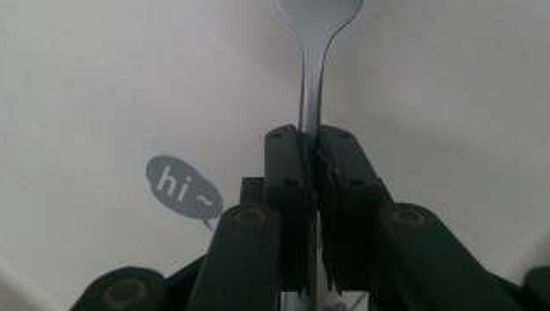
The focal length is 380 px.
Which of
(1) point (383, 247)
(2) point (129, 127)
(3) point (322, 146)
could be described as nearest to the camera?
(1) point (383, 247)

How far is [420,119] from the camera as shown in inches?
4.83

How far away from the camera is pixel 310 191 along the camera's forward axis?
0.252ft

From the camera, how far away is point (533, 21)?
0.112m

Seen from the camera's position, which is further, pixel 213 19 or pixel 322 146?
pixel 213 19

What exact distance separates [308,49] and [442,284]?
0.188 ft

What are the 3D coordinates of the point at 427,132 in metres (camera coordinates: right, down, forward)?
(0.050, -0.007, 0.123)

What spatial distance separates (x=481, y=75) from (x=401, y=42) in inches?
1.06

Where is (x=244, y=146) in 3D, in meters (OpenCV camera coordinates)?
(-0.011, -0.003, 0.135)

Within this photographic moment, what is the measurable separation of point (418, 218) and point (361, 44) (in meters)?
0.072

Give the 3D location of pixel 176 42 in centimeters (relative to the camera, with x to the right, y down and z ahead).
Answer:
(-3.5, -4.0, 13.2)

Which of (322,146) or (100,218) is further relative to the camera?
(100,218)

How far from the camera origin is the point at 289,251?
0.075m

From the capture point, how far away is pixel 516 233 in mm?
123

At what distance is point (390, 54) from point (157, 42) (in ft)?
0.266

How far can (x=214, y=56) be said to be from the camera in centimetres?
13.1

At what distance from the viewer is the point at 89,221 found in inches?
5.91

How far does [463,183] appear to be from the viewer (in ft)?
0.406

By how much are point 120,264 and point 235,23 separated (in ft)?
0.338

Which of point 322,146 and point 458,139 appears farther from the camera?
point 458,139

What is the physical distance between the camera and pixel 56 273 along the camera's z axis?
15.7cm

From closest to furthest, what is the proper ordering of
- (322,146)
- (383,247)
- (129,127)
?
(383,247) → (322,146) → (129,127)

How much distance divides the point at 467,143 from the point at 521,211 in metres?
0.028
